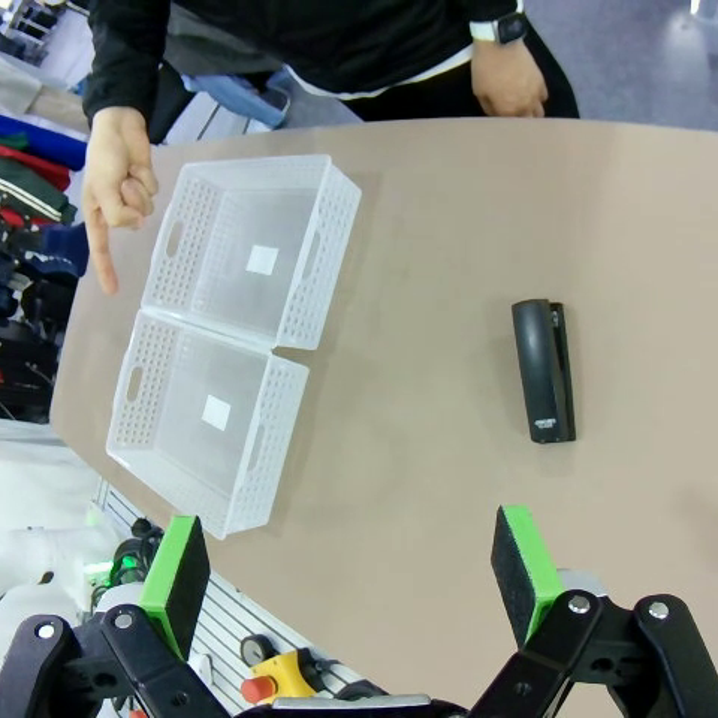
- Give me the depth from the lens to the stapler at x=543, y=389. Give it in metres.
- 0.405 metres.
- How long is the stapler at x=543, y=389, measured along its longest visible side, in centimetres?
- 11.3 centimetres.
